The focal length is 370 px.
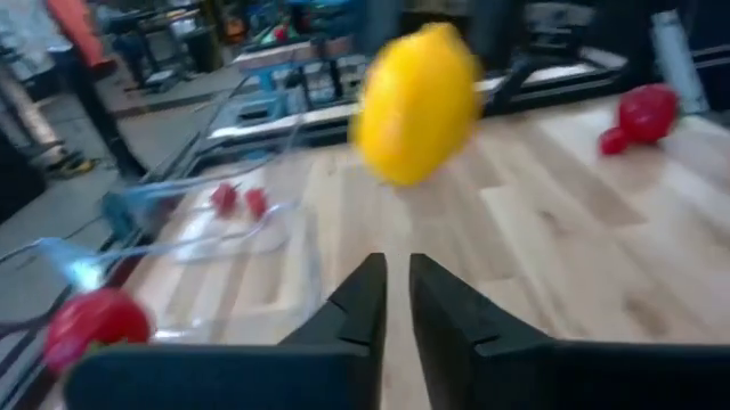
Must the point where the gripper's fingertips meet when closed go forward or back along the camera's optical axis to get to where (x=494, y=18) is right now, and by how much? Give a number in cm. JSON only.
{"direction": "forward", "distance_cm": 8.1}

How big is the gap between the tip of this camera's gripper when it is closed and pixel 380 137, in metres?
0.07

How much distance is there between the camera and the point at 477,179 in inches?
17.76

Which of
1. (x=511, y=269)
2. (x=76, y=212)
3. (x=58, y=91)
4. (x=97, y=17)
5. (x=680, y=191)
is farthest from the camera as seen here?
(x=97, y=17)

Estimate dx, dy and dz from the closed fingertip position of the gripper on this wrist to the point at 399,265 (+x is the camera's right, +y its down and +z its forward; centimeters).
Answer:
(2.1, 3.6, 24.2)

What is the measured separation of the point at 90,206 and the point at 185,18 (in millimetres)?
2942

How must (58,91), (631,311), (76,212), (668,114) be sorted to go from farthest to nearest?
1. (58,91)
2. (76,212)
3. (668,114)
4. (631,311)

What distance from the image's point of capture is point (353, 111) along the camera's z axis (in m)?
0.68

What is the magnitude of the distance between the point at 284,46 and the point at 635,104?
141.1 centimetres

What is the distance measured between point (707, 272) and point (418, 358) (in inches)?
9.31

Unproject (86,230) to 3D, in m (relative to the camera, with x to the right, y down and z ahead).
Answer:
(-1.797, 0.141, 2.335)

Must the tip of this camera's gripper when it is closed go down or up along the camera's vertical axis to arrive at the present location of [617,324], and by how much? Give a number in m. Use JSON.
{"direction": "down", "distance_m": 0.064}

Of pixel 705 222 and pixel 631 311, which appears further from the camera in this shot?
pixel 705 222

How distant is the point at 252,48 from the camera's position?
62.78 inches

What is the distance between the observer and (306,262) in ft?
1.25

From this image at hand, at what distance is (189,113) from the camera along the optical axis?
3.71 m

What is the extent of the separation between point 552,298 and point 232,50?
532.6 cm

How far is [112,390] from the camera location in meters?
0.04

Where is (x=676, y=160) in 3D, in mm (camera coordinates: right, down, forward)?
(348, -55, 411)

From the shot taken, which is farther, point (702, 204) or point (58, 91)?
point (58, 91)

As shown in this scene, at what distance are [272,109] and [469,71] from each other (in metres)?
0.48

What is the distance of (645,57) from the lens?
1.811 feet

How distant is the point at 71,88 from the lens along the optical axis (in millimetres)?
2494

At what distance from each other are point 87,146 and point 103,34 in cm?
173.3

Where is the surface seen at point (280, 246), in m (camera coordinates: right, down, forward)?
(-0.097, 0.042, 0.408)

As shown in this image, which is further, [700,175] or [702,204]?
[700,175]

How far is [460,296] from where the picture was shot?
7.6 centimetres
